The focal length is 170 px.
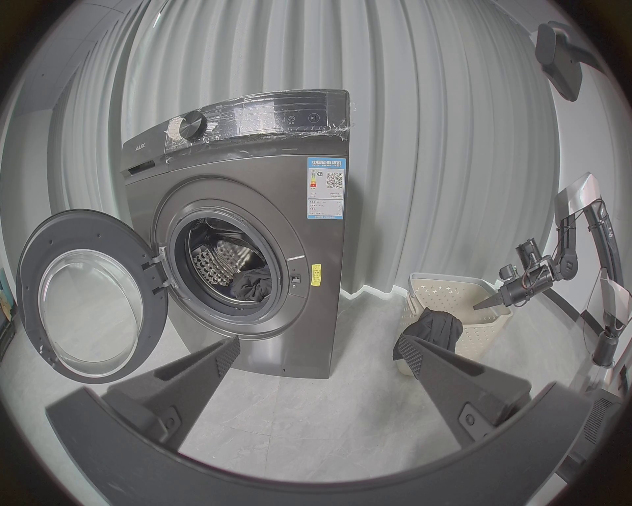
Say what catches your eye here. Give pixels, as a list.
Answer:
- round door (92,297)

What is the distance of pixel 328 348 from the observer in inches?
18.38

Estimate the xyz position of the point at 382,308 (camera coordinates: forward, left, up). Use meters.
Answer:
(0.935, -0.392, -0.331)

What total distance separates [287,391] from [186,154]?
772 millimetres

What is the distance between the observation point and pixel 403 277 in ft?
3.41

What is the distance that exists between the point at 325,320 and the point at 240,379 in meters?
0.47

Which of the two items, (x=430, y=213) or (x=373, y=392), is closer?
(x=373, y=392)

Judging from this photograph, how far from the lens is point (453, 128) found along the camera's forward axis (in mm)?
637

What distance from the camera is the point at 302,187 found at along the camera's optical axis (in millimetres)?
293

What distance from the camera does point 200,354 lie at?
0.07m

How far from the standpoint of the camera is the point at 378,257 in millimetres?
1010

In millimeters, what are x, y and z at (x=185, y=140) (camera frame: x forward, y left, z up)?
(250, 260, 223)

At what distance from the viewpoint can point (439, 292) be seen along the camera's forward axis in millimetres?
621

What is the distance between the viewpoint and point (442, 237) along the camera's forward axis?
0.91 metres

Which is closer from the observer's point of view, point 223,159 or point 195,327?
point 223,159

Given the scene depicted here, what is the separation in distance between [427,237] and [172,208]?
3.720 feet

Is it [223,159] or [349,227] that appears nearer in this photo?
[223,159]

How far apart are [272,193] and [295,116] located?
14.1 cm
